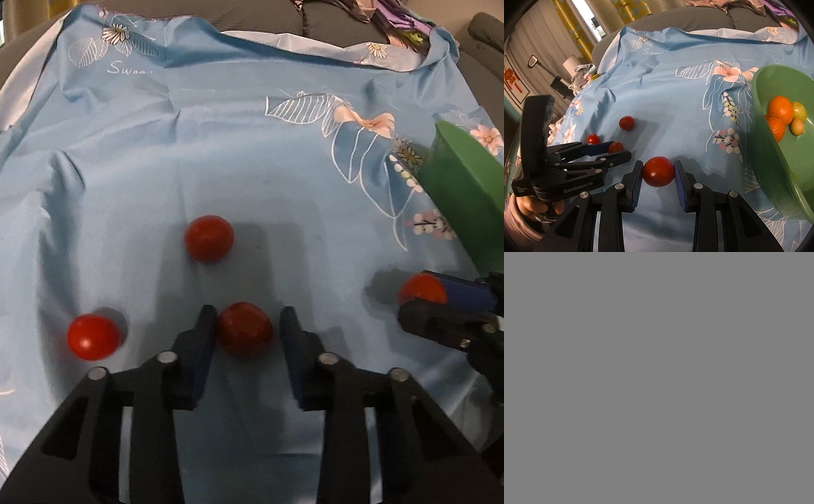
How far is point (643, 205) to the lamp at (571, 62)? ~127 cm.
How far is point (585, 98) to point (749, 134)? ~48 cm.
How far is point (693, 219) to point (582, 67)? ~89 cm.
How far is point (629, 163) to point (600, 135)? ~12 cm.
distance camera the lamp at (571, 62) ~75 cm.
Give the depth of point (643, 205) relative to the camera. ~13 cm.
